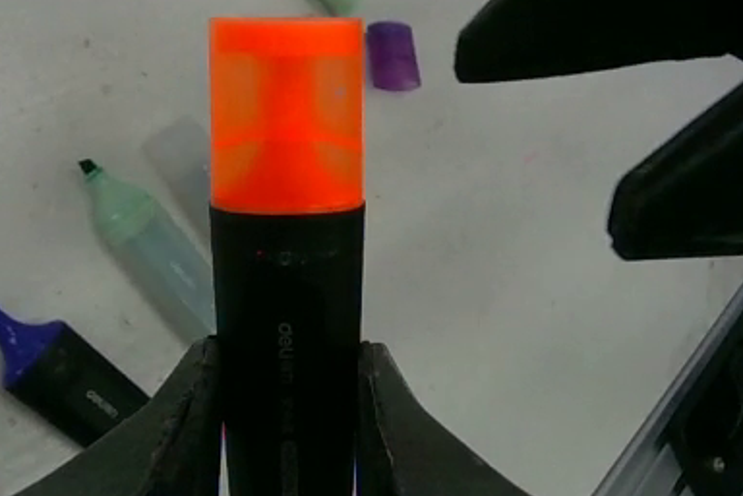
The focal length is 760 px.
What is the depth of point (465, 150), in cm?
40.0
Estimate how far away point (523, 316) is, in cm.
40.2
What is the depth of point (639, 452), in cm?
43.4
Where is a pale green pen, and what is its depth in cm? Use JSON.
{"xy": [144, 237], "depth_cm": 26.9}
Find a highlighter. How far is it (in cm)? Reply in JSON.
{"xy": [285, 74], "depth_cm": 12.0}
